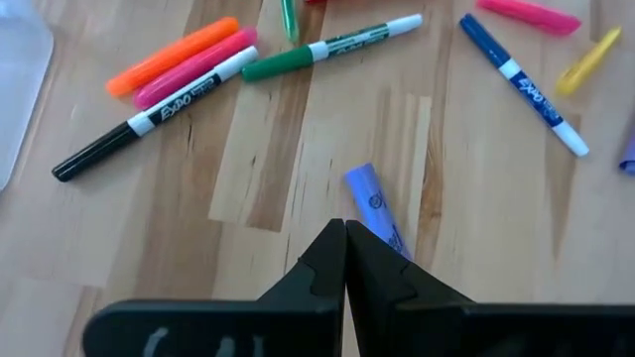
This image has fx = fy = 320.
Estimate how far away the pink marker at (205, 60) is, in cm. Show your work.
Actual size ≈ 8.9 cm
Endpoints: (135, 103), (255, 31)
Apparent size = √((255 − 135)² + (103 − 31)²) = 140 px
Depth = focal length × actual size ÷ apparent size = 320 × 8.9 ÷ 140 = 20.3 cm
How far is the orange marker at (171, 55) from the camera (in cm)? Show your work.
Actual size ≈ 9.0 cm
Endpoints: (109, 92), (235, 19)
Apparent size = √((235 − 109)² + (92 − 19)²) = 146 px
Depth = focal length × actual size ÷ apparent size = 320 × 9.0 ÷ 146 = 19.7 cm
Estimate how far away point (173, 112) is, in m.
0.193
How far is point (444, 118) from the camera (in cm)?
23.0
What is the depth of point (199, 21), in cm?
21.3
